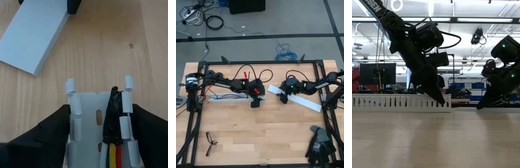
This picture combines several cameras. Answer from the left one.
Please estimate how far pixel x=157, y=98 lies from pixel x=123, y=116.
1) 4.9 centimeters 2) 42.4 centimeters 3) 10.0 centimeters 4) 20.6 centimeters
1
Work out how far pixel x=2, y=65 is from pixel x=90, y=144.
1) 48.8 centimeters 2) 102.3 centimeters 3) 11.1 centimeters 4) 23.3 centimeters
3
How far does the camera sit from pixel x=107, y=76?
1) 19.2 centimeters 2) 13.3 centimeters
2
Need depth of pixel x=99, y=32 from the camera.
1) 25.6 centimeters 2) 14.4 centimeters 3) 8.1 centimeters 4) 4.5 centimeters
2
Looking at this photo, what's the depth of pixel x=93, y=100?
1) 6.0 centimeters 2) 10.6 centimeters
2
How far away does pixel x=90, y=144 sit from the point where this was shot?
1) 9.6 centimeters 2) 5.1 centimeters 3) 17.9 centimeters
1
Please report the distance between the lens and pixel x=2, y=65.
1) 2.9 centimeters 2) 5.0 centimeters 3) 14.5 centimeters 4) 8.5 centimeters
3
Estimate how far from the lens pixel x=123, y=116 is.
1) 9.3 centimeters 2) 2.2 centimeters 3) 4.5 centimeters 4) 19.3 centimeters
1
